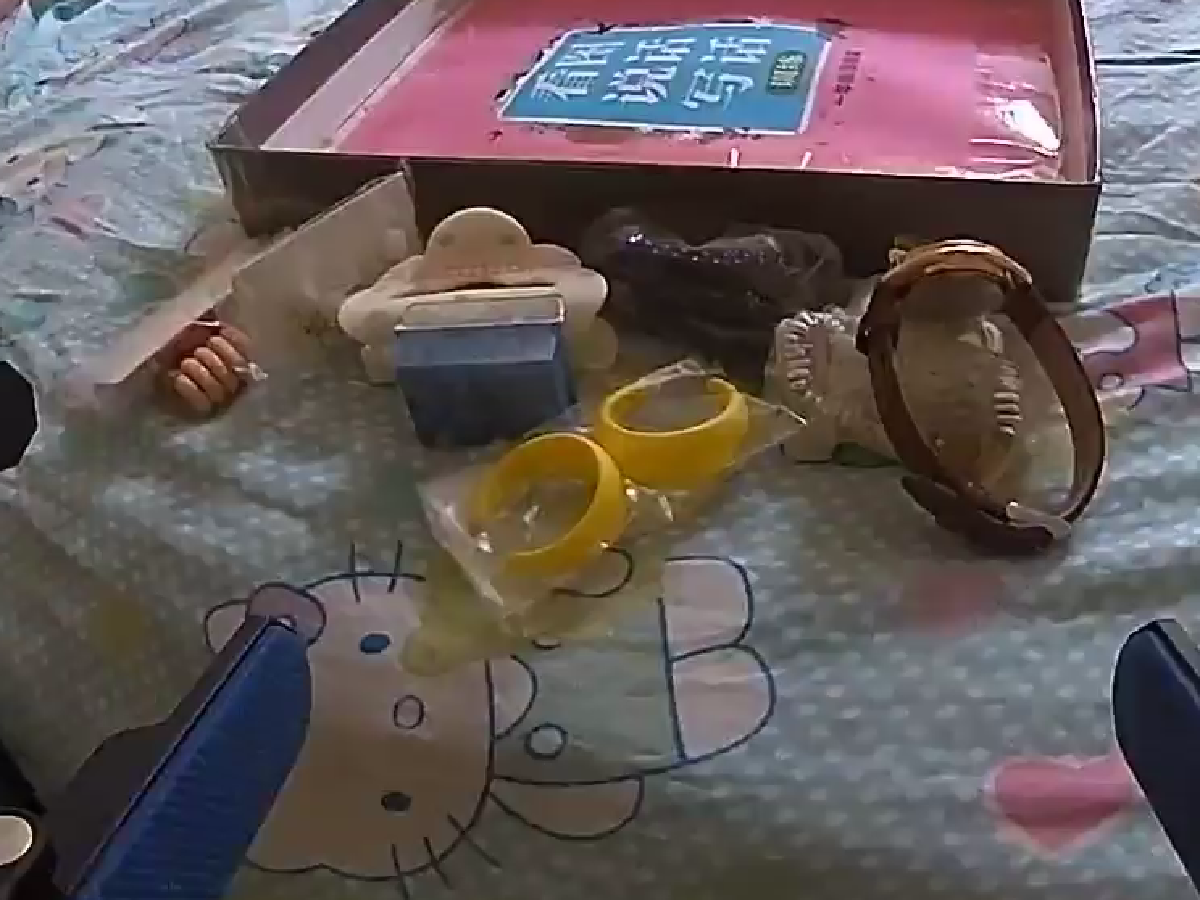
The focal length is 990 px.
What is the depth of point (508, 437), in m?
0.255
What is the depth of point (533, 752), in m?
0.194
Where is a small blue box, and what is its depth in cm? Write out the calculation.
Location: (476, 383)
Edge pixels: (399, 384), (574, 378)
Apparent size = √((574 − 399)² + (384 − 378)²) = 175 px
Real size ≈ 4.5 cm
Distance = focal length × real size ÷ apparent size = 990 × 4.5 ÷ 175 = 25.5 cm
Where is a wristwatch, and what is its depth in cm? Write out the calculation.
Location: (1005, 529)
Edge pixels: (926, 245), (1043, 550)
Apparent size = √((1043 − 926)² + (550 − 245)²) = 327 px
Real size ≈ 7.5 cm
Distance = focal length × real size ÷ apparent size = 990 × 7.5 ÷ 327 = 22.7 cm
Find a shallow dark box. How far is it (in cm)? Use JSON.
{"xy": [279, 157], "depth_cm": 31.6}
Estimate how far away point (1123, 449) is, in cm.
23.6
